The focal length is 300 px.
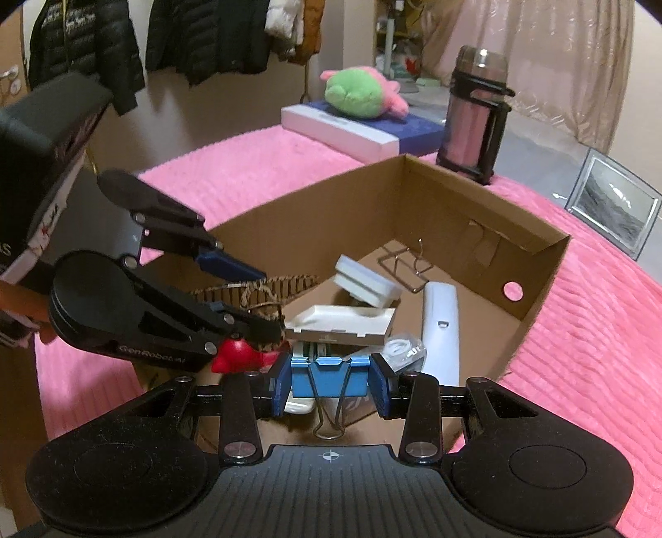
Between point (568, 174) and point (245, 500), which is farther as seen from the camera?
point (568, 174)

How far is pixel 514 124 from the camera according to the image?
1093 millimetres

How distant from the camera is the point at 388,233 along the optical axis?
1.314ft

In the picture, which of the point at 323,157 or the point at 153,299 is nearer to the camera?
the point at 153,299

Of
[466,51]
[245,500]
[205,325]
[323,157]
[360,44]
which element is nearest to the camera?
[245,500]

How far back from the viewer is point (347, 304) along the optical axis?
1.101 ft

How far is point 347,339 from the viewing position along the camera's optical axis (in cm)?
23.1

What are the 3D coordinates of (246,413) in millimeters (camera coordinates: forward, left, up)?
(72, 20, -32)

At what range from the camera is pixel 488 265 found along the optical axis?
0.31 metres

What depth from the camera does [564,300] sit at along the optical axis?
0.32 m

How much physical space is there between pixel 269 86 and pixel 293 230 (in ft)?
4.93

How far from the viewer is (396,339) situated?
238 millimetres

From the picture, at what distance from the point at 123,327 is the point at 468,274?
1.115 ft

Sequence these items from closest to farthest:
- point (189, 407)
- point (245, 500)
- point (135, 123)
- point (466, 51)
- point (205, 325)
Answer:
point (245, 500), point (189, 407), point (205, 325), point (466, 51), point (135, 123)

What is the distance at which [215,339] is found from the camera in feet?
0.50

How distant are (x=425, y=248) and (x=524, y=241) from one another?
13.7 cm

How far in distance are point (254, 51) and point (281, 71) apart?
1.922ft

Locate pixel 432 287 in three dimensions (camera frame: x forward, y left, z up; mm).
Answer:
(329, -115, -3)

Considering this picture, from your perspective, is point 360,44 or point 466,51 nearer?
point 466,51

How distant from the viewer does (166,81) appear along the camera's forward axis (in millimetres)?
1075

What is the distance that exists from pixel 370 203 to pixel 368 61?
1751 millimetres

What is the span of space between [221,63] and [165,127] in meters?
0.59

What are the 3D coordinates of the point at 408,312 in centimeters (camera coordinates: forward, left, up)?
(32.4, -8.7, -2.9)
